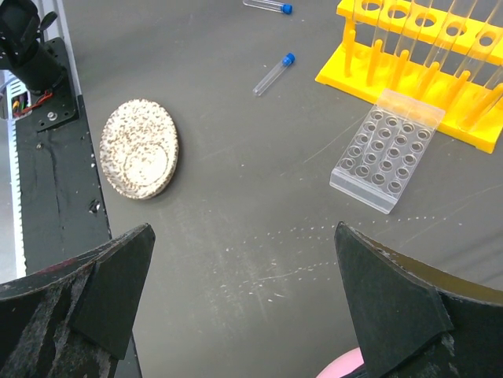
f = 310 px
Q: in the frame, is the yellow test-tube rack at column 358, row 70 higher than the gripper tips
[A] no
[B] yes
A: [B] yes
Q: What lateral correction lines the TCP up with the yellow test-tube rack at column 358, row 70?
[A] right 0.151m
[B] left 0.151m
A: [A] right 0.151m
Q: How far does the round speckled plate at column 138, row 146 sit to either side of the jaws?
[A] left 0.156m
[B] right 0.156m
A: [A] left 0.156m
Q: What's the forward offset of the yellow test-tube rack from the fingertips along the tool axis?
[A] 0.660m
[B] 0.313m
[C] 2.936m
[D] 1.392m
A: [B] 0.313m
